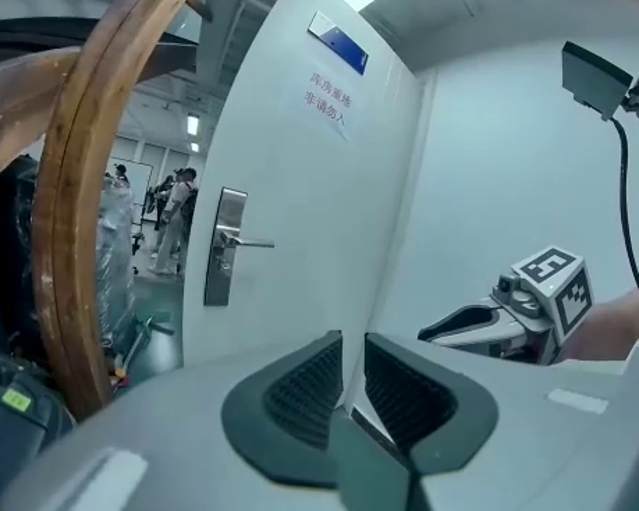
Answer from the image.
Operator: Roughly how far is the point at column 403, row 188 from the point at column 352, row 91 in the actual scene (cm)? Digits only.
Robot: 53.9
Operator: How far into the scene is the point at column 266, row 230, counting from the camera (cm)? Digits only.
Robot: 63.1
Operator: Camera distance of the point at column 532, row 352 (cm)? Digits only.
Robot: 14.9
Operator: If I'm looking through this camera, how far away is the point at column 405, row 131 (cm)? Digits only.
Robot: 88.8
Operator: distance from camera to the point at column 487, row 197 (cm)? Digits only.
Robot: 66.4
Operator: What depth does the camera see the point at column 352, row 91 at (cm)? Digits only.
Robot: 65.0
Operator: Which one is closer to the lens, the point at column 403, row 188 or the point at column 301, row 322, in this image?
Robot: point at column 301, row 322
